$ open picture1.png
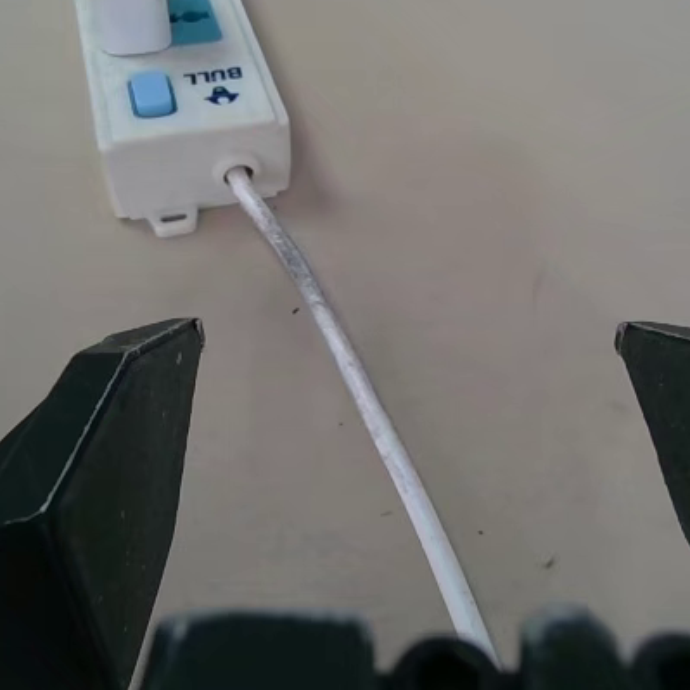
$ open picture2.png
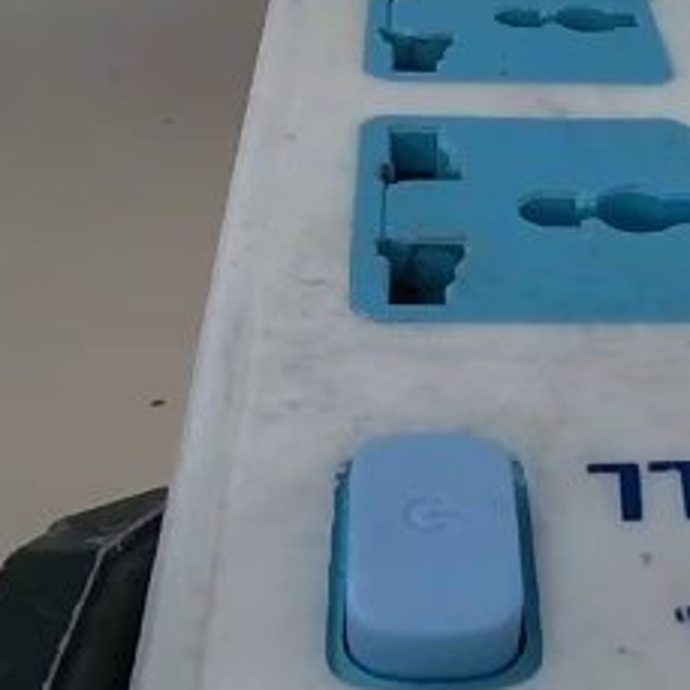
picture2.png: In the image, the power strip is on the right.
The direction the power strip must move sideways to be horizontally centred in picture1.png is right.
